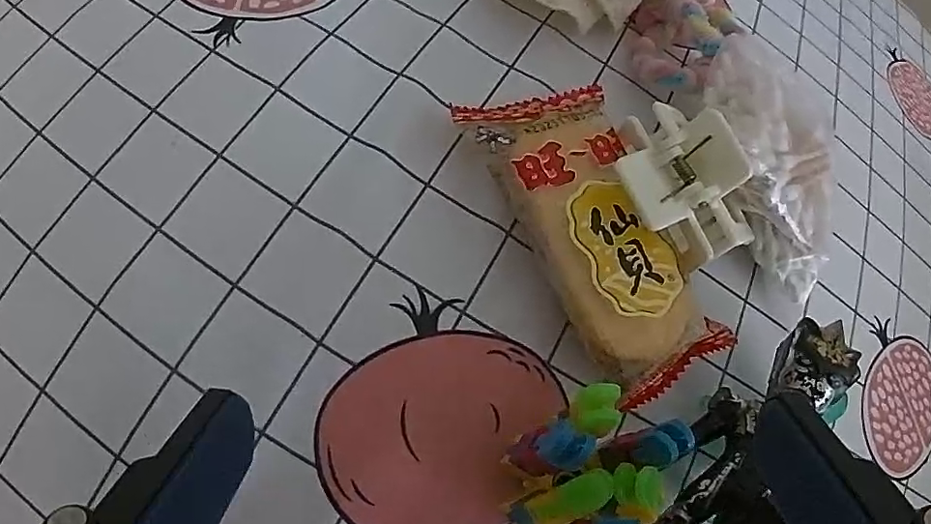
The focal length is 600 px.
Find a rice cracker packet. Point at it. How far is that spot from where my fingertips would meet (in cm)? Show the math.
Where the fingertips would meet: pixel (500, 380), depth ≈ 13.1 cm
Rice cracker packet: pixel (554, 152), depth ≈ 17.0 cm
Forward = object depth - fingertip depth = 17.0 - 13.1 = 3.9 cm
Right of the fingertips ≈ 1.5 cm
Down from the fingertips ≈ -5.6 cm
Total distance = sqrt(forward^2 + right^2 + down^2) = sqrt(3.9^2 + 1.5^2 + (-5.6)^2) = 7.0 cm
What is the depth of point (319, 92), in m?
0.18
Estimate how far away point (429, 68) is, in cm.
19.8
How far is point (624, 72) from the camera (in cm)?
22.6
